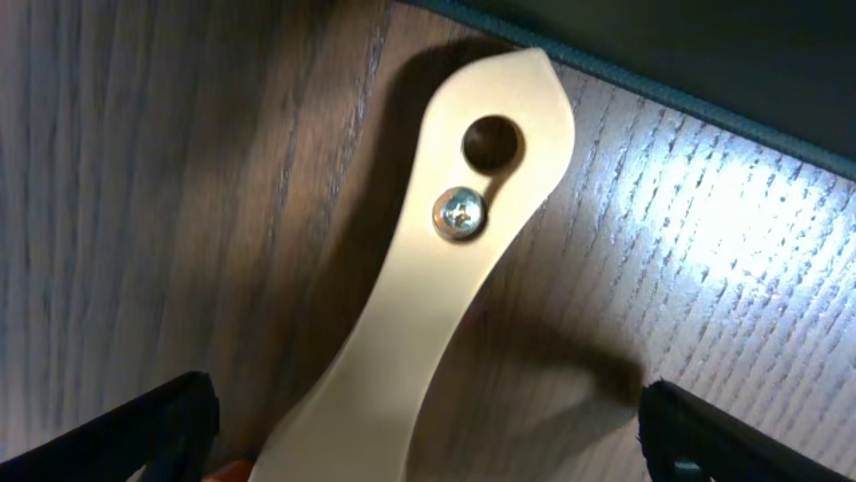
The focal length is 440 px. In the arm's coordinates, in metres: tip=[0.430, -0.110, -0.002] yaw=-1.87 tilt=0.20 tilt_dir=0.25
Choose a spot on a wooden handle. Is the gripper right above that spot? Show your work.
Wooden handle: pixel (340, 441)
Going straight down, the gripper lands at: (426, 395)
Gap right in the picture ≈ -0.020 m
Gap up in the picture ≈ -0.011 m
Picture right, in the arm's axes = (cos(yaw), sin(yaw)) = (cos(-1.87), sin(-1.87)) = (-0.295, -0.956)
Picture up, in the arm's axes = (-sin(yaw), cos(yaw)) = (0.956, -0.295)
Move = gap right × picture right + gap up × picture up = -0.020 × (-0.295, -0.956) + (-0.011) × (0.956, -0.295) = (-0.005, 0.022) m
Target = tip + move = (0.430, -0.110) + (-0.005, 0.022) = (0.425, -0.088) m
Distance to move = √((-0.005)² + 0.022²) = 0.023 m
Lined up (within 0.02 m)? 0.023 ≥ 0.02, so no
